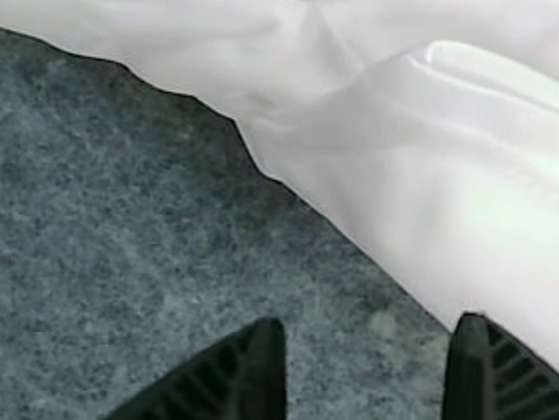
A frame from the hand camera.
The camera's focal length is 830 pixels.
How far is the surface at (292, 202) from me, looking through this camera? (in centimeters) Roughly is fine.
19 cm.
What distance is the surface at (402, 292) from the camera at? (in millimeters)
186 mm.
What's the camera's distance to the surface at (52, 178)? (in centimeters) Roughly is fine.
19 cm.
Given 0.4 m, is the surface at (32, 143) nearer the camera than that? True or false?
True.
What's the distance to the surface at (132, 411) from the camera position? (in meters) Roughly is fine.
0.11 m.
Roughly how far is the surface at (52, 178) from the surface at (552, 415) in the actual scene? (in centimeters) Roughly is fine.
12 cm.
